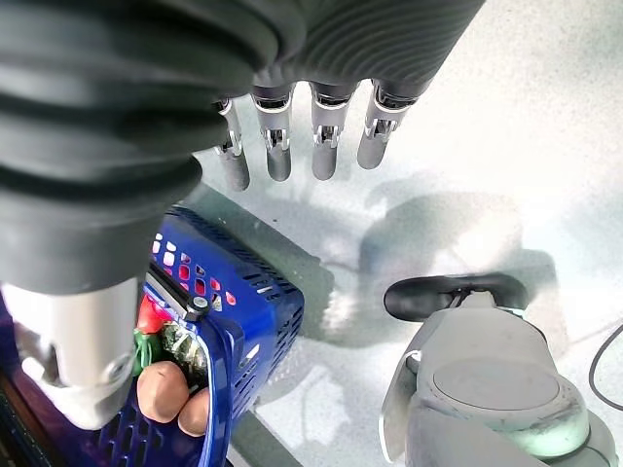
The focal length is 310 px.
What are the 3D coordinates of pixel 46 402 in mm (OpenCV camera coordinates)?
(-347, 214, 426)

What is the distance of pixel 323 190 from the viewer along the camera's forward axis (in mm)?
631

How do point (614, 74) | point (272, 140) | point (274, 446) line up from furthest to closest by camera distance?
point (274, 446), point (614, 74), point (272, 140)

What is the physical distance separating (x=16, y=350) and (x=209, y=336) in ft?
1.31

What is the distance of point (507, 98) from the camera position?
523 millimetres

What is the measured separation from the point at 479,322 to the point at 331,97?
0.23 m

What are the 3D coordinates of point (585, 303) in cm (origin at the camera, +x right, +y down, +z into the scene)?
(46.4, 8.8, 49.2)

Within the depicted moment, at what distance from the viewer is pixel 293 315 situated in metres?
0.51

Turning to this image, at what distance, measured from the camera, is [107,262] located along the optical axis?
0.06m

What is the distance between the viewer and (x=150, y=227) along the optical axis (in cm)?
6.0

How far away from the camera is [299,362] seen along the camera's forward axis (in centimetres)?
67.2

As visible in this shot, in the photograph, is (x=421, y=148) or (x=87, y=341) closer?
(x=87, y=341)

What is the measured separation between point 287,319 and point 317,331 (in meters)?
0.20

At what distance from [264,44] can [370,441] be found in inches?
28.66

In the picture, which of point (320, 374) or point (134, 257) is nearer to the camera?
point (134, 257)

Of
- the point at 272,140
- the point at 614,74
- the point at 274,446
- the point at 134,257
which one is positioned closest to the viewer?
the point at 134,257

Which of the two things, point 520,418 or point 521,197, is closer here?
point 520,418

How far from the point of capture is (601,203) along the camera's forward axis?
1.587 ft

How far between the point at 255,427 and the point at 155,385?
1.132 ft

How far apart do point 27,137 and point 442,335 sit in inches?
11.10

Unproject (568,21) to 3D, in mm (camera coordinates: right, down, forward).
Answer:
(443, -368, 488)

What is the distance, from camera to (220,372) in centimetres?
27.7

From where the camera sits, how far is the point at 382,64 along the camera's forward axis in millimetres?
92
